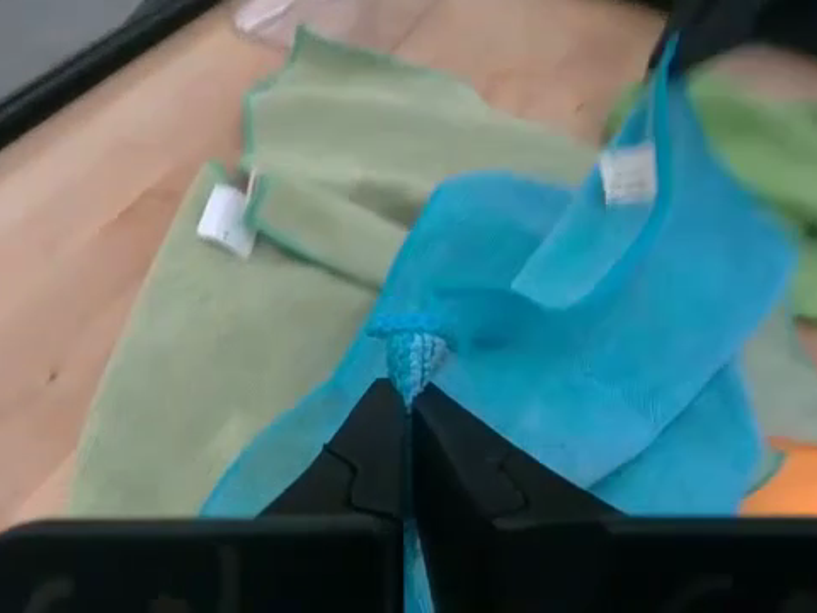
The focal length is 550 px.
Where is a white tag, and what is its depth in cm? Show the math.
Position in the image: (222, 229)
Edge pixels: (204, 206), (254, 231)
Size in the image = sqrt((254 - 204)^2 + (231 - 206)^2) = 56 px
Physical size: about 3.4 cm
Distance from the camera = focal length * physical size / size in the image = 550 * 3.4 / 56 = 33.4 cm
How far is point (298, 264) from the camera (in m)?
0.33
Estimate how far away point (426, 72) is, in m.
0.46
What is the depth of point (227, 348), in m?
0.29
